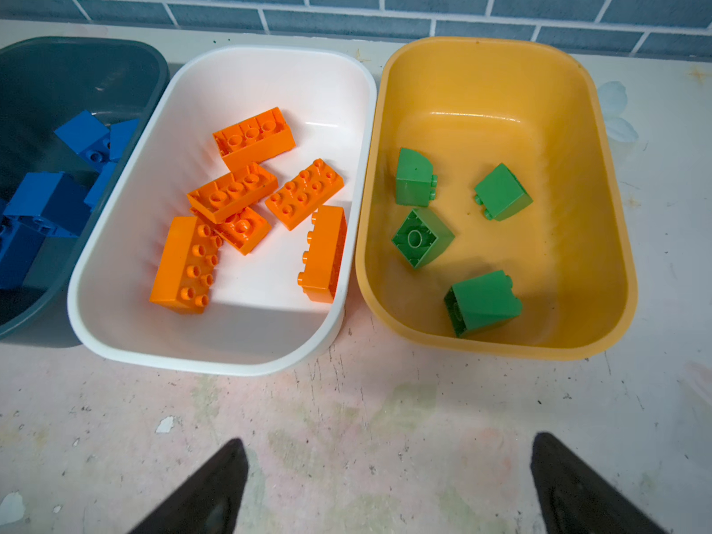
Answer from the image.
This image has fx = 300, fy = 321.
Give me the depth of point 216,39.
Approximately 0.385 m.
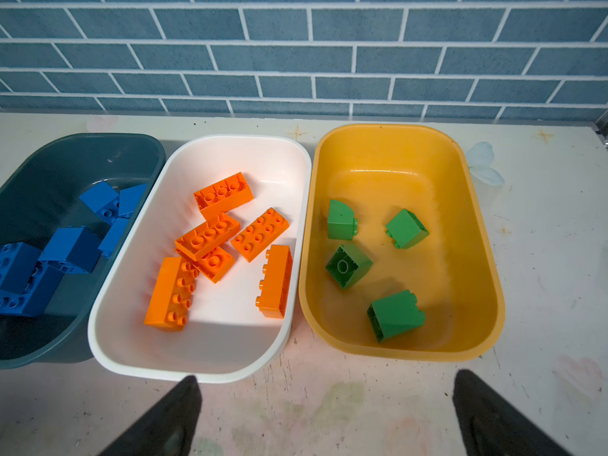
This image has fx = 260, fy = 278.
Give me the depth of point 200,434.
Approximately 0.222 m.
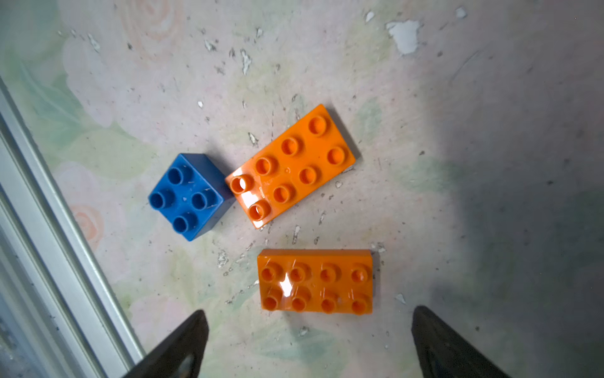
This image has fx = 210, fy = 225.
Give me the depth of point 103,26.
Approximately 0.119 m.
